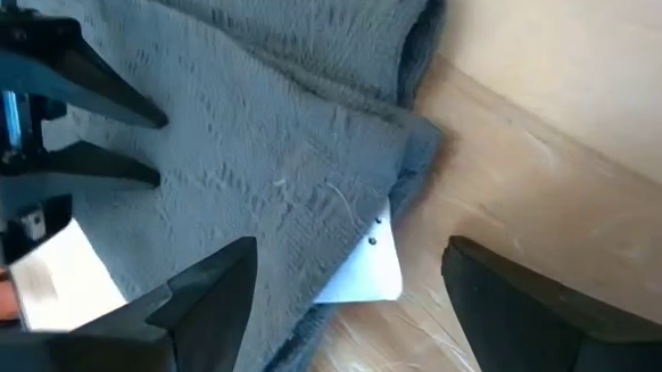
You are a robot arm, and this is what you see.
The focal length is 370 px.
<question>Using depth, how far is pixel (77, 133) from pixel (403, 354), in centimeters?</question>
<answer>23.8 cm.</answer>
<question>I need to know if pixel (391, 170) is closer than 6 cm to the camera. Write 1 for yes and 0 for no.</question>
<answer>0</answer>
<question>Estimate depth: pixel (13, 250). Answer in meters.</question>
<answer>0.203 m.</answer>
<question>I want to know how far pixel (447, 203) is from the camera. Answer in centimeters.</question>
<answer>10.8 cm.</answer>
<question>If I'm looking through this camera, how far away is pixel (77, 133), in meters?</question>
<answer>0.234 m.</answer>
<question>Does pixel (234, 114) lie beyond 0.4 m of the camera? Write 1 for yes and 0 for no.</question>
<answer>0</answer>
